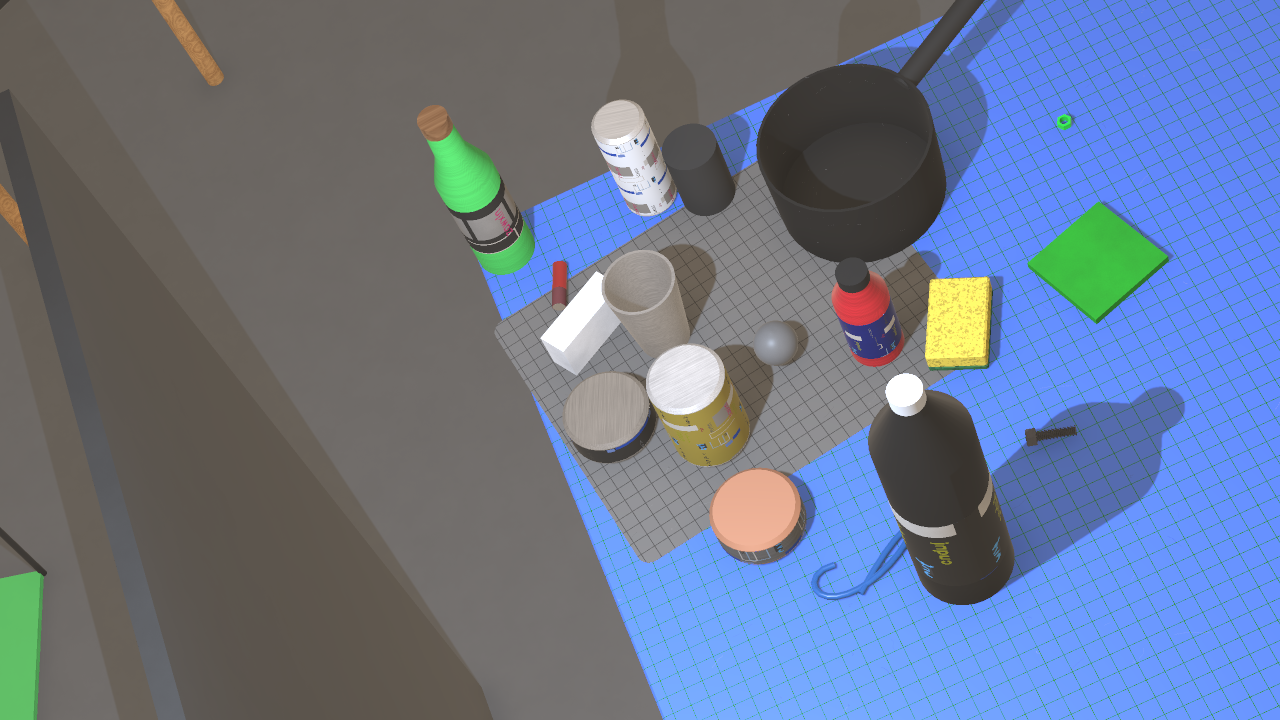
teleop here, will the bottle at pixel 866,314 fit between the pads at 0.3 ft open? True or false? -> true
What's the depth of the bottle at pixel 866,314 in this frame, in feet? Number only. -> 7.7
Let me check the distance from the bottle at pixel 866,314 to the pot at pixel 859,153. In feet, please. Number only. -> 0.8
